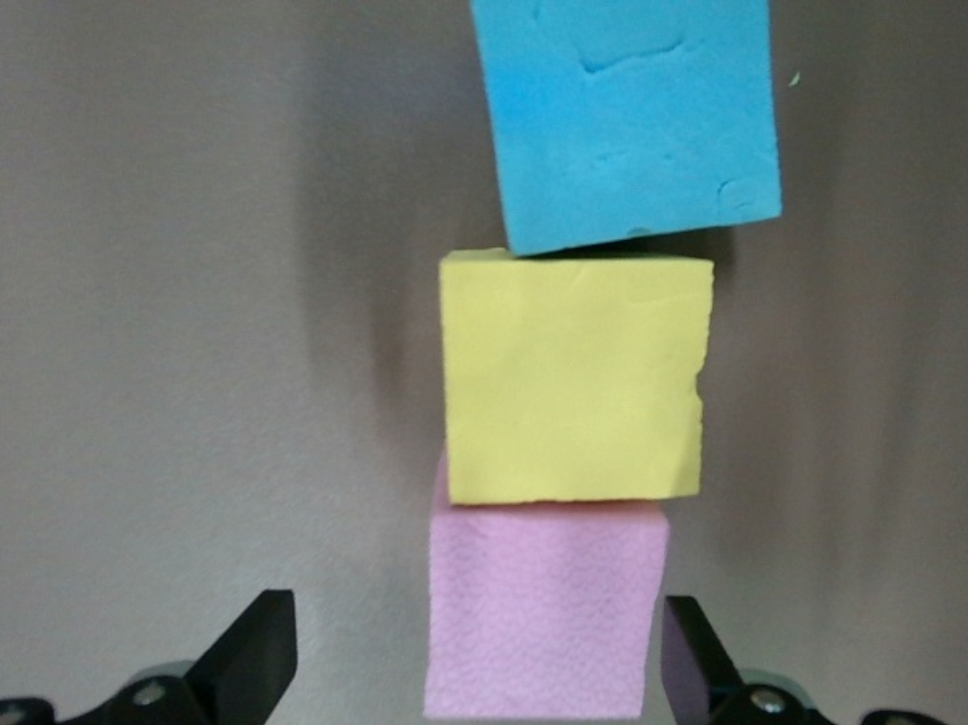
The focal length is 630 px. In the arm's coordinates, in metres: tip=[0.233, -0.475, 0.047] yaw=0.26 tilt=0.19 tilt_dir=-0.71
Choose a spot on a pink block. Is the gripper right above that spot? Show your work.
Pink block: at (545, 611)
Where the gripper would land: (480, 628)
Error right in the image ≈ 0.016 m
Error up in the image ≈ 0.006 m
Image right, in the arm's axes = (cos(yaw), sin(yaw)) = (cos(0.26), sin(0.26)) = (0.966, 0.257)
Image up, in the arm's axes = (-sin(yaw), cos(yaw)) = (-0.257, 0.966)
Move = error right · image right + error up · image up = 0.016 · (0.966, 0.257) + 0.006 · (-0.257, 0.966) = (0.014, 0.010) m
New position = tip + move = (0.233, -0.475) + (0.014, 0.010) = (0.247, -0.465) m
Length of the move = √(0.014² + 0.010²) = 0.017 m
Lined up (within 0.02 m)? 0.017 < 0.02, so yes
